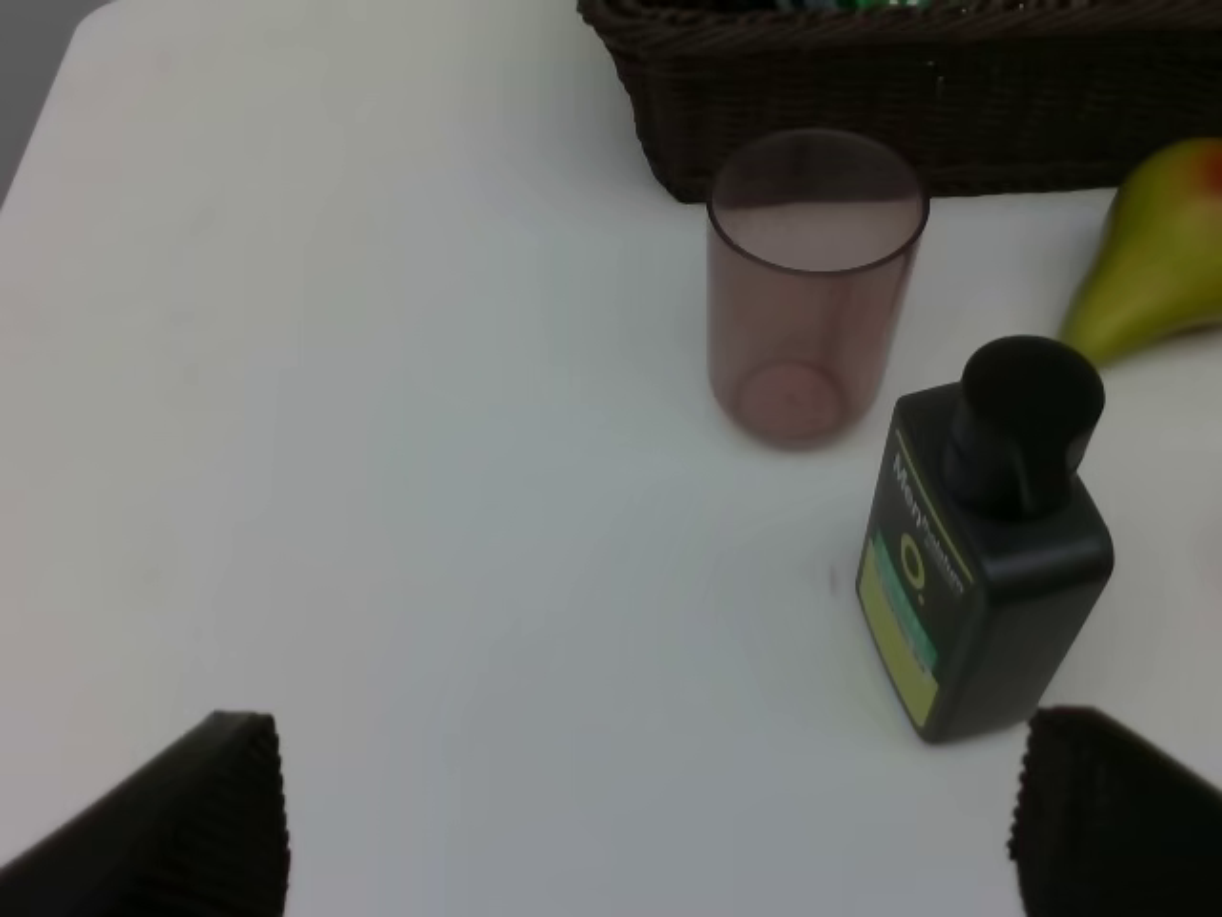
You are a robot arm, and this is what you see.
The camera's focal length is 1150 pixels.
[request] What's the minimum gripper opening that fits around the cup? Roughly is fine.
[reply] Approximately 6 cm.
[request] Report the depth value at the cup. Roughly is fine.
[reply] Roughly 33 cm.
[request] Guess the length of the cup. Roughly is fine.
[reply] I'd put the cup at 11 cm.
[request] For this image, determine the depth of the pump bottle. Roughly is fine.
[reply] Somewhere near 27 cm.
